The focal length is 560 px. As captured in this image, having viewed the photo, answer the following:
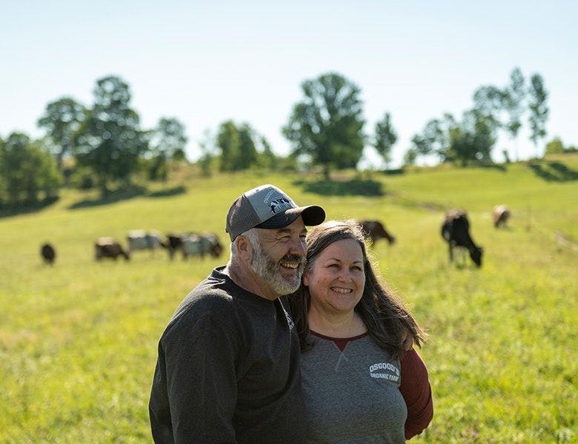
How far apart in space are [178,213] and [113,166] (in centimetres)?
2967

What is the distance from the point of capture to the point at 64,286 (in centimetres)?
2148

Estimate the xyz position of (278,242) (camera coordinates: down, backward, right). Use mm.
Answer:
(116, -3201, -57)

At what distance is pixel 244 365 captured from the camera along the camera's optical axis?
2834mm

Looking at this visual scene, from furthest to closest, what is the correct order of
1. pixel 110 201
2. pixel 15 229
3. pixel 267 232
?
pixel 110 201, pixel 15 229, pixel 267 232

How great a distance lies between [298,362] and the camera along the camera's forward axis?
3246 mm

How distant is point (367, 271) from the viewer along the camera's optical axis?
408cm

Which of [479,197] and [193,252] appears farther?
[479,197]

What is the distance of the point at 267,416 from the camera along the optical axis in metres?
2.99

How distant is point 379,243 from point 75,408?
72.2 ft

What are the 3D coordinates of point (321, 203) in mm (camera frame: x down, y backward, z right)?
(-1804, -53812, 3077)

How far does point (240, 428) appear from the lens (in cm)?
295

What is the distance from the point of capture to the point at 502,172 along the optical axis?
73.9m

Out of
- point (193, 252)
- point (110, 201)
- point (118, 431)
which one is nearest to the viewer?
point (118, 431)

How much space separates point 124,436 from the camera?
23.1 feet

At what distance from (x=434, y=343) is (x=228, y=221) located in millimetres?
6763

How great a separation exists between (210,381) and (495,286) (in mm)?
12032

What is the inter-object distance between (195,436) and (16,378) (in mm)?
8697

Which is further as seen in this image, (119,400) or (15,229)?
(15,229)

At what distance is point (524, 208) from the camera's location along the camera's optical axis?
1887 inches

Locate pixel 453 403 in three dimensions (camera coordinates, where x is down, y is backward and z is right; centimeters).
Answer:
(218, -676, 198)

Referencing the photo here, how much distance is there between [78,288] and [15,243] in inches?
1136

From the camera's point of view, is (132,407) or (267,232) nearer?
(267,232)
